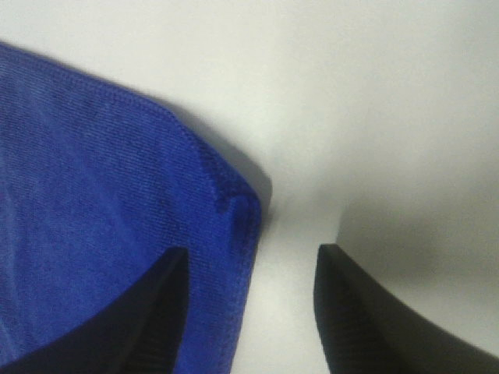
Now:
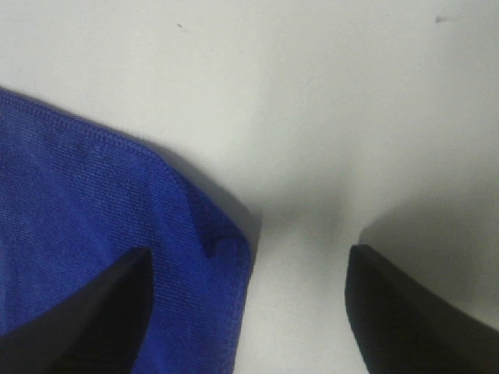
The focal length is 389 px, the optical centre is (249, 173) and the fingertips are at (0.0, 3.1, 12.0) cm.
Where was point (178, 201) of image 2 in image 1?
[189, 159]
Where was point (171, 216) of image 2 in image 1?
[182, 175]
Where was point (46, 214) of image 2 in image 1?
[55, 173]
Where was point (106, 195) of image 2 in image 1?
[116, 152]
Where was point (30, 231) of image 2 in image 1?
[39, 190]
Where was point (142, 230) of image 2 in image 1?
[152, 188]
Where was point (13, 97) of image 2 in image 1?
[22, 54]
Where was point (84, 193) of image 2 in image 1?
[94, 151]
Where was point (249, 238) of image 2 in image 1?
[260, 195]
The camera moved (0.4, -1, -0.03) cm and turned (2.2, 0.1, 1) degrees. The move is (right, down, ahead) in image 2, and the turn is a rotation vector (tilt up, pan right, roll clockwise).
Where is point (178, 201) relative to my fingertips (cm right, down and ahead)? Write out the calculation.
Same point in image 1: (189, 159)
Lens distortion: small
Without the rotation = (189, 159) rotated by (-2.2, -0.1, -1) degrees = (188, 175)
Disparity in y = 175 - 201 = -26 px
Pixels from centre = 175 - 173 = 2 px
Depth = (focal length * move down - pixels from centre * move ahead) / disparity = (389 * (-1) - 2 * (-0.03)) / (-26) = (-389 - (-0.06)) / (-26) = -388.94 / (-26) = 15.0 cm
Right of the camera = (x - centre x) * depth / focal length = (178 - 249) * 15.0 / 389 = -2.7 cm
Down from the camera = (y - centre y) * depth / focal length = (201 - 173) * 15.0 / 389 = 1.1 cm
From the fingertips = (right, down, depth) - fingertips = (-2.7, 1.1, 15.0) - (0.0, 3.1, 12.0) = (-2.7, -2.0, 3.0) cm
If I closed now, would that point be between the fingertips? no
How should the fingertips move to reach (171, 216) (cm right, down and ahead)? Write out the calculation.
Same point in image 1: (182, 175)
Lens distortion: small
Without the rotation = (182, 175) rotated by (-2.2, -0.1, -1) degrees = (181, 191)
Disparity in y = 191 - 216 = -25 px
Pixels from centre = 191 - 173 = 18 px
Depth = (focal length * move down - pixels from centre * move ahead) / disparity = (389 * (-1) - 18 * (-0.03)) / (-25) = (-389 - (-0.54)) / (-25) = -388.46 / (-25) = 15.5 cm
Right of the camera = (x - centre x) * depth / focal length = (171 - 249) * 15.5 / 389 = -3.1 cm
Down from the camera = (y - centre y) * depth / focal length = (216 - 173) * 15.5 / 389 = 1.7 cm
From the fingertips = (right, down, depth) - fingertips = (-3.1, 1.7, 15.5) - (0.0, 3.1, 12.0) = (-3.1, -1.4, 3.5) cm
If I closed now, would that point be between the fingertips? no
